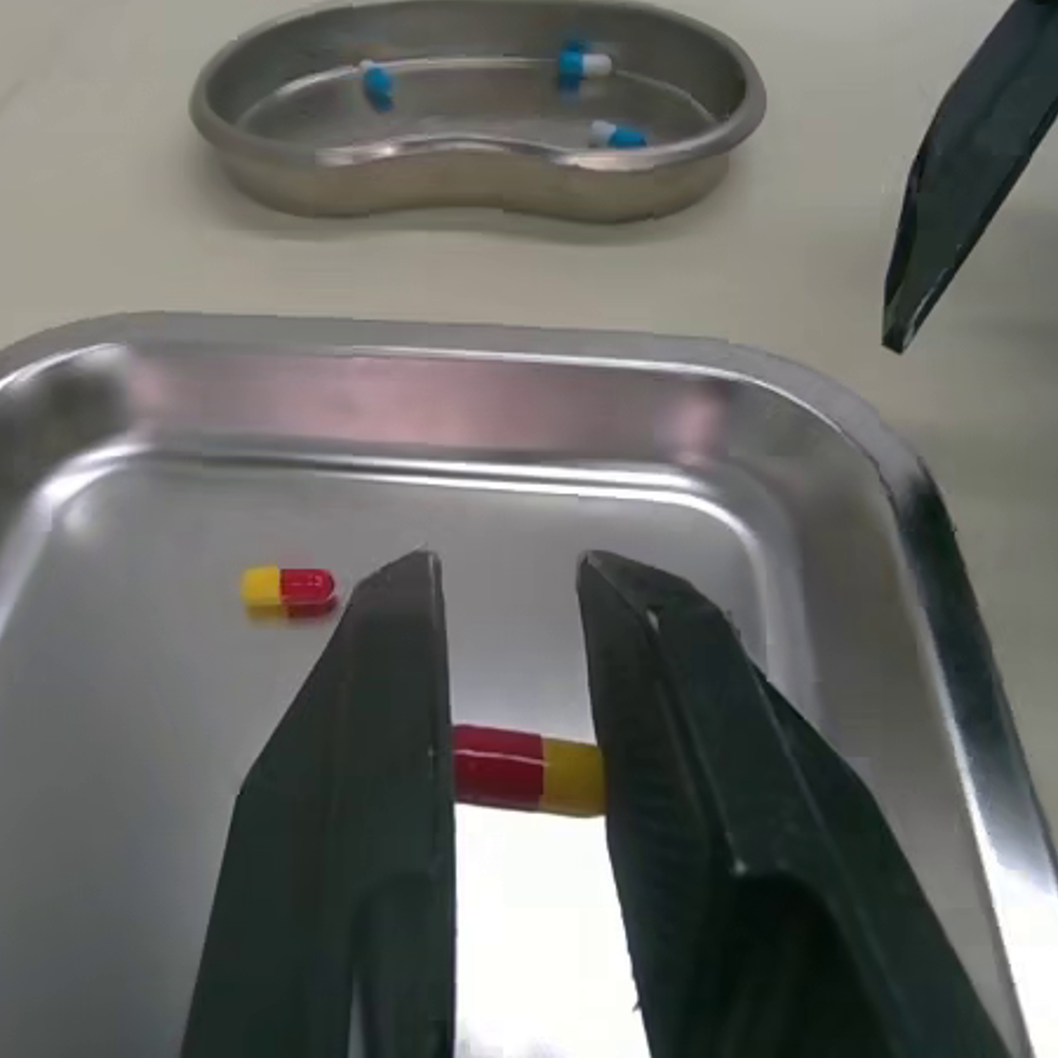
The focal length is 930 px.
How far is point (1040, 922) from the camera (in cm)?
12.4
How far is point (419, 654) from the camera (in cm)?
7.5
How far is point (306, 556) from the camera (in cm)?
19.7
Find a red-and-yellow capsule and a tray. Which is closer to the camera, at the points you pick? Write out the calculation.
Red-and-yellow capsule: at (504, 765), depth: about 8.6 cm
Tray: at (701, 88), depth: about 30.4 cm
Depths: 8.6 < 30.4
Closer to the camera: red-and-yellow capsule
